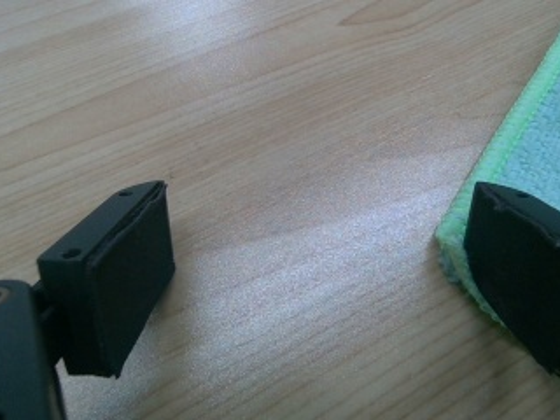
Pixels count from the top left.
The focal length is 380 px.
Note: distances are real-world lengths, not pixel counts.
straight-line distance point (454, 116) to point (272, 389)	10 centimetres
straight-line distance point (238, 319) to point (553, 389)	8 centimetres
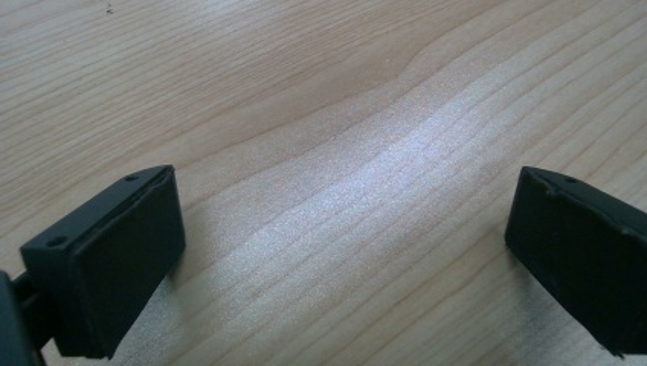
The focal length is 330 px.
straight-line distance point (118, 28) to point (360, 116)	10 centimetres
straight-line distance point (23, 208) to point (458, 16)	17 centimetres
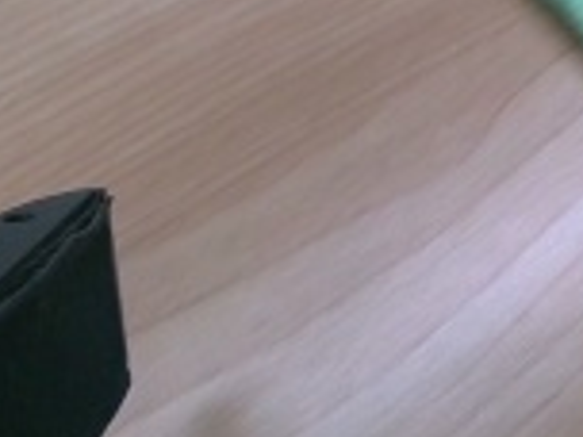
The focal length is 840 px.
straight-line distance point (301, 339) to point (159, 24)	7 centimetres
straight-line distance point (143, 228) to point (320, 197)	3 centimetres
